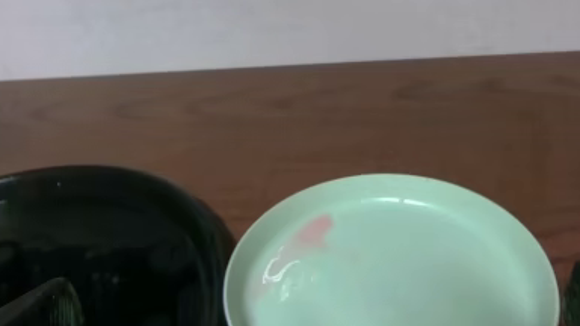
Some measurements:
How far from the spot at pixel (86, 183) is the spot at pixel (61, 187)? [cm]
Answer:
2.7 centimetres.
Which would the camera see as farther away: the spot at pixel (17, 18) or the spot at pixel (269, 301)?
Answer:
The spot at pixel (17, 18).
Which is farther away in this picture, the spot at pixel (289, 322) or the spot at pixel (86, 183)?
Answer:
The spot at pixel (86, 183).
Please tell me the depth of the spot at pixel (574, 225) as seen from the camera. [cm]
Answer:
33.1 centimetres.
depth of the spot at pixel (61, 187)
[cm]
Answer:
44.0 centimetres.
